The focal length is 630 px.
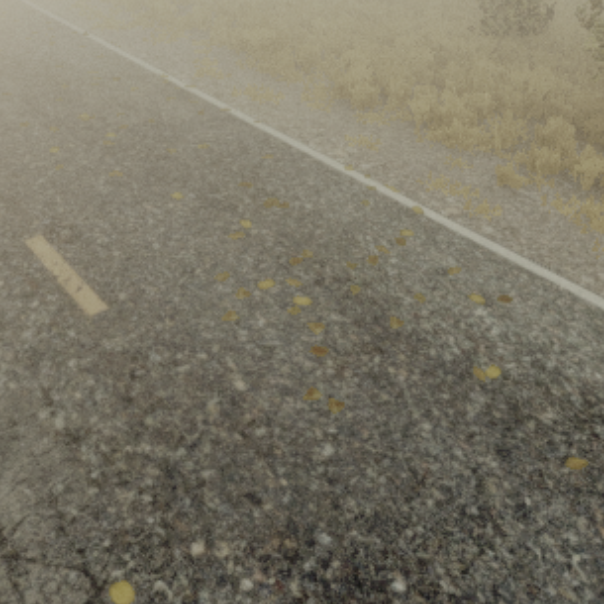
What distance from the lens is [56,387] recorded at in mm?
5157

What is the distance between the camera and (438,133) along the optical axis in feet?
29.0

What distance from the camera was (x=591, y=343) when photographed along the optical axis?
557 centimetres

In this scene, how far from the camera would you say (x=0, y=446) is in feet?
15.7

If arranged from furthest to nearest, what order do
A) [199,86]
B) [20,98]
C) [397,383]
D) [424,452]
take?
[199,86] → [20,98] → [397,383] → [424,452]

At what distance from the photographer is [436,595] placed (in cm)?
398

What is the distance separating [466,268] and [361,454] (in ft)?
8.22

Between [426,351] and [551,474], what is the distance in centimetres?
133

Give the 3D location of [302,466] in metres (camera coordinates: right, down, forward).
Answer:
(0.01, 1.06, 4.61)

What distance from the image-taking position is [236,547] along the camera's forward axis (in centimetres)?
421

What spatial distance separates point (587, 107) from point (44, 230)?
7.95m

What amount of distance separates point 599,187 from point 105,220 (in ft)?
20.0

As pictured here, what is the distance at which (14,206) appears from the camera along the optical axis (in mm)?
7086

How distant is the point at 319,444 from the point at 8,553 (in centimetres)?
199

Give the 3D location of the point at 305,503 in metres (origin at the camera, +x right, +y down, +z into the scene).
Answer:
(0.04, 1.23, 4.40)

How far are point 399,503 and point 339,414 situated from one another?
786 mm

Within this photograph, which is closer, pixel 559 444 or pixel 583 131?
pixel 559 444

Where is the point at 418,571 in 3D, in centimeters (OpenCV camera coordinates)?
(69, 152, 408)

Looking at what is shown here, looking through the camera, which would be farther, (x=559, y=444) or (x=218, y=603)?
(x=559, y=444)

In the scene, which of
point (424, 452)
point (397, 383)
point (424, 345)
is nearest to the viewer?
point (424, 452)

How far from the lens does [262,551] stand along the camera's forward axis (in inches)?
165

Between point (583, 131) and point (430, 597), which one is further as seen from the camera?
point (583, 131)

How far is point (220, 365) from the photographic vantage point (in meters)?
5.30
